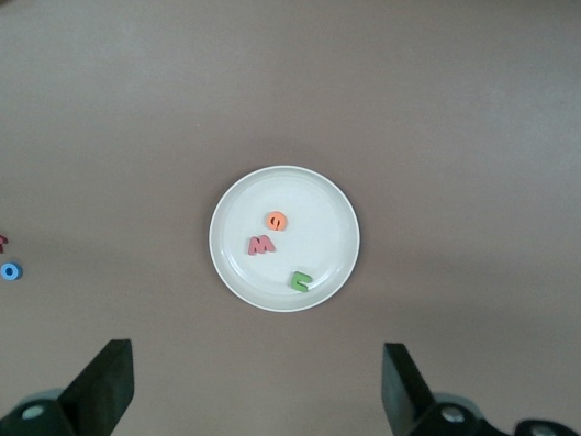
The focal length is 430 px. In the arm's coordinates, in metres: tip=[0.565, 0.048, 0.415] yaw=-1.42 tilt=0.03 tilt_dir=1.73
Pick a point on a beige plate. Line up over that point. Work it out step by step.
Beige plate: pixel (233, 220)
Spot straight below the gripper: (287, 205)
Offset right in the picture ≈ -0.074 m
Offset up in the picture ≈ -0.018 m
Picture right, in the arm's axes = (cos(yaw), sin(yaw)) = (cos(-1.42), sin(-1.42)) = (0.150, -0.989)
Picture up, in the arm's axes = (-sin(yaw), cos(yaw)) = (0.989, 0.150)
Move = offset right · picture right + offset up · picture up = -0.074 · (0.150, -0.989) + (-0.018) · (0.989, 0.150) = (-0.029, 0.070) m
New position = tip + move = (0.565, 0.048) + (-0.029, 0.070) = (0.536, 0.118) m
Distance to move = √((-0.029)² + 0.070²) = 0.076 m
Lined up to begin with (within 0.02 m)? 0.076 ≥ 0.02, so no
